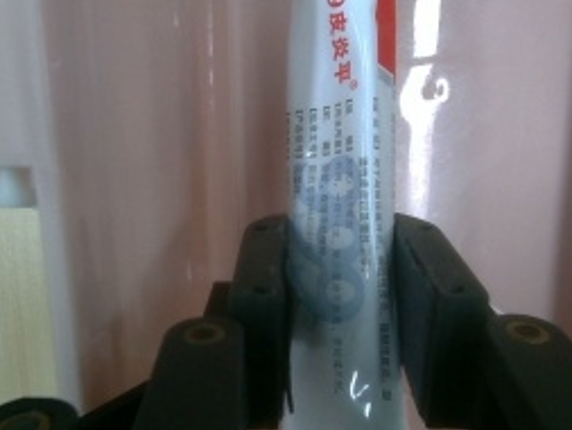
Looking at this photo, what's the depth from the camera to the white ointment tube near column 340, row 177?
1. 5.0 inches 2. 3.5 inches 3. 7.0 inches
2.
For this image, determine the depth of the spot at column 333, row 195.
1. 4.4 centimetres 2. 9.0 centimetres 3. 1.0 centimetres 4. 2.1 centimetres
2.
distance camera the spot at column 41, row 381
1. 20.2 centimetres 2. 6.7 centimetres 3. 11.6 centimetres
1.
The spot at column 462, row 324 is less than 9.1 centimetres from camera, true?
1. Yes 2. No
1.
